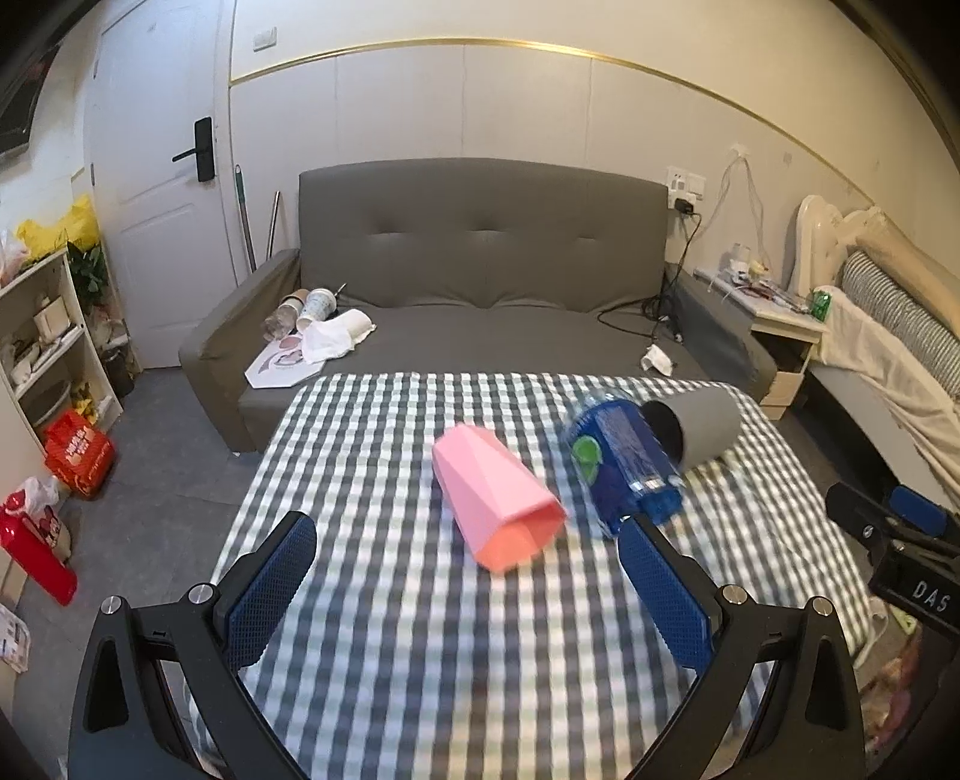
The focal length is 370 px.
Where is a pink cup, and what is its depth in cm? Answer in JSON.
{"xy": [504, 513], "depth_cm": 20.3}
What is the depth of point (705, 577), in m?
0.07
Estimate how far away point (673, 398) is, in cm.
28.2
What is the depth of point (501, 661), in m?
0.18
